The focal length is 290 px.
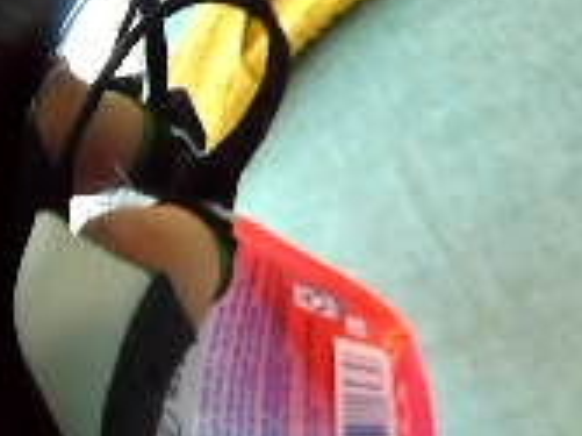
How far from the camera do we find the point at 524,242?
0.09 m

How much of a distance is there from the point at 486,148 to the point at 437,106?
32 millimetres

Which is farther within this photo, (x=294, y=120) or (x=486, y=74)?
(x=294, y=120)

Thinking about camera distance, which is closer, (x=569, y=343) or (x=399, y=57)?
(x=569, y=343)

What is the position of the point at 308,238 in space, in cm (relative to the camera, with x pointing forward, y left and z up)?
(18.5, -1.1, -1.3)

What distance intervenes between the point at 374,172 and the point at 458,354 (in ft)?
0.35

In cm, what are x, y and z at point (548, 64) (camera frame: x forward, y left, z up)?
(7.2, -9.5, 7.0)

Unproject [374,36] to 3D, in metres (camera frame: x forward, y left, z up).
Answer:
(0.139, -0.034, 0.102)

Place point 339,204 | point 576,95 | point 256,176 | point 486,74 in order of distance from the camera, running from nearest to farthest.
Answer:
point 576,95 → point 486,74 → point 339,204 → point 256,176

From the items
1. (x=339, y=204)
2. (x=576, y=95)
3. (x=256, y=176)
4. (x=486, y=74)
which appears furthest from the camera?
(x=256, y=176)

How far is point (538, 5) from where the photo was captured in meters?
0.07

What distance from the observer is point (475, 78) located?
0.324 feet

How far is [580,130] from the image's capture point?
0.07m

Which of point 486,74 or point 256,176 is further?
point 256,176

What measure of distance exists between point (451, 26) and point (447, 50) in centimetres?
1.4

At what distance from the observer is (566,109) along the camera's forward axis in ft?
0.23

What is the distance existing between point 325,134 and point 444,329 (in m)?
0.13

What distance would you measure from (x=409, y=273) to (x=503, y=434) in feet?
0.39

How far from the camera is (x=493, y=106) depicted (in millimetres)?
94

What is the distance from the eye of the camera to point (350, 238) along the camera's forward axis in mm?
159

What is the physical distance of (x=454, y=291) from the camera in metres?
0.12

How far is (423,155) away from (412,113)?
0.02m

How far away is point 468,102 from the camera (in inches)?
4.05
